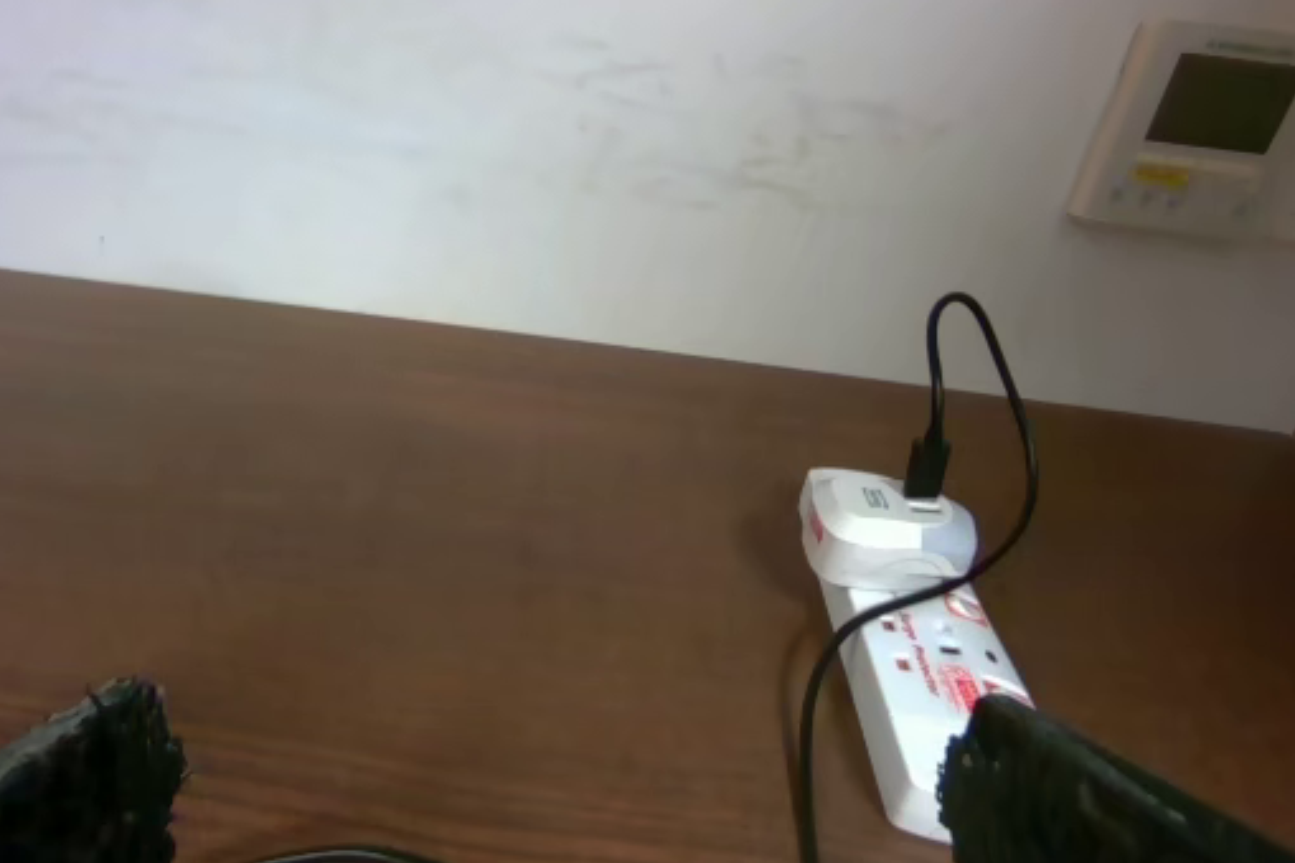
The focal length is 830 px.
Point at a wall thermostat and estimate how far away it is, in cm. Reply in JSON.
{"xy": [1222, 128], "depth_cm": 52.8}
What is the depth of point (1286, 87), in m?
0.517
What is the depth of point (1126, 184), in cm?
54.7
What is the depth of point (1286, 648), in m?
0.403
